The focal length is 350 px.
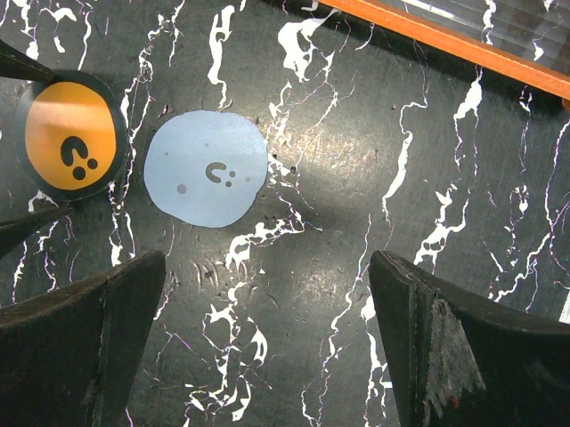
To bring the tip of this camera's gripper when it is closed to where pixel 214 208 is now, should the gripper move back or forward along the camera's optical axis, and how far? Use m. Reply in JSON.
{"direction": "forward", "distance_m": 0.102}

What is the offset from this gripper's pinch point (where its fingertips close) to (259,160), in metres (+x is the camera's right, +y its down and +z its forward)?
(-0.010, -0.056, 0.097)

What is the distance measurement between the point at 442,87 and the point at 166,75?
191mm

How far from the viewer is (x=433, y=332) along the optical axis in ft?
0.29

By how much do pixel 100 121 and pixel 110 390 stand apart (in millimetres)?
203

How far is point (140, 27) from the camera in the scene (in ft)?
0.78

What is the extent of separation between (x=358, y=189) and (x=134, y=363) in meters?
0.18

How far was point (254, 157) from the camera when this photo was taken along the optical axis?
0.808 ft

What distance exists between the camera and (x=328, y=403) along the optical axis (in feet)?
0.89

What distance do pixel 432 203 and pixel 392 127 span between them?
0.200 ft

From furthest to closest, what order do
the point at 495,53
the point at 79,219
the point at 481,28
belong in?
1. the point at 79,219
2. the point at 481,28
3. the point at 495,53

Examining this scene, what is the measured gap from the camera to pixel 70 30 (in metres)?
0.24

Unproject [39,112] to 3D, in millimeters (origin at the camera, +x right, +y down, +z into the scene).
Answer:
(-174, -74, 245)

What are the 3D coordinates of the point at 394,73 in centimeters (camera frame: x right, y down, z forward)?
(7.5, -9.8, 23.8)

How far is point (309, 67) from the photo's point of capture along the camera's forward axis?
0.783ft

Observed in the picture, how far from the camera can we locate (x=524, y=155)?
24.4 centimetres

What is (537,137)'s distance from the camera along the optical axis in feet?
0.80

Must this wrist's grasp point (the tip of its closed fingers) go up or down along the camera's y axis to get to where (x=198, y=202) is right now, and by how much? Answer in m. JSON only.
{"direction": "up", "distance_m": 0.027}

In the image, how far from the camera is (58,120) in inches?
9.64

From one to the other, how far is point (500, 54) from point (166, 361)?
1.013 feet

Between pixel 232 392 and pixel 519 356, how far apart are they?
0.836ft

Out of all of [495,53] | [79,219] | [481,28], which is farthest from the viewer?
[79,219]

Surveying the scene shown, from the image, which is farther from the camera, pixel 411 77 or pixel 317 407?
pixel 317 407

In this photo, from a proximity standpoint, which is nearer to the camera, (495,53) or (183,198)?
(495,53)

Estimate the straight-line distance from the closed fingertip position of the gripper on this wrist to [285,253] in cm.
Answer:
10.8

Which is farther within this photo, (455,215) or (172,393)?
(172,393)

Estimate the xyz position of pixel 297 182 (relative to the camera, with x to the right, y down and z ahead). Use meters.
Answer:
(0.009, -0.024, 0.249)
